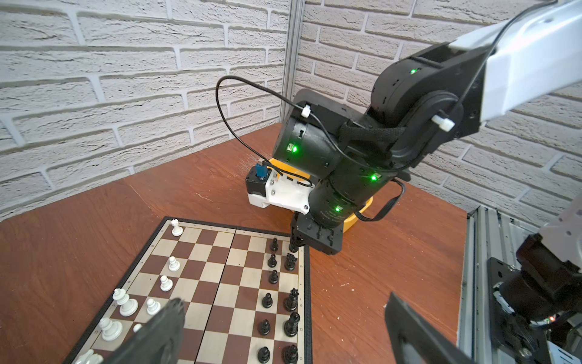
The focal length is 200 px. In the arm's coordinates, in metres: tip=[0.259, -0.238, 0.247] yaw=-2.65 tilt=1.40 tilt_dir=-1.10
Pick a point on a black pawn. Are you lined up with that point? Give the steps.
Black pawn: pixel (267, 301)
Spot straight below the gripper: below the picture
Gap right in the picture ~ -0.007 m
Gap up in the picture ~ 0.108 m
Picture right, in the arm's axes = (cos(yaw), sin(yaw)) = (cos(-2.65), sin(-2.65)) = (-0.882, -0.472)
Picture up, in the arm's axes = (-sin(yaw), cos(yaw)) = (0.472, -0.882)
Move = gap right * picture right + gap up * picture up = -0.007 * (-0.882, -0.472) + 0.108 * (0.472, -0.882) = (0.057, -0.092) m
Goal = tip + move = (0.259, -0.238) + (0.057, -0.092) = (0.316, -0.330) m
Distance to move = sqrt(0.057**2 + (-0.092)**2) = 0.108 m
Lined up (within 0.02 m)? 0.108 >= 0.02, so no
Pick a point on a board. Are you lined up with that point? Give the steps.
Board: pixel (223, 254)
Spot straight below the gripper: below the picture
Gap right in the picture ~ -0.090 m
Gap up in the picture ~ 0.184 m
Picture right, in the arm's axes = (cos(yaw), sin(yaw)) = (cos(-2.65), sin(-2.65)) = (-0.882, -0.472)
Picture up, in the arm's axes = (-sin(yaw), cos(yaw)) = (0.472, -0.882)
Move = gap right * picture right + gap up * picture up = -0.090 * (-0.882, -0.472) + 0.184 * (0.472, -0.882) = (0.166, -0.120) m
Goal = tip + move = (0.259, -0.238) + (0.166, -0.120) = (0.425, -0.358) m
Distance to move = sqrt(0.166**2 + (-0.120)**2) = 0.205 m
Lined up (within 0.02 m)? 0.205 >= 0.02, so no
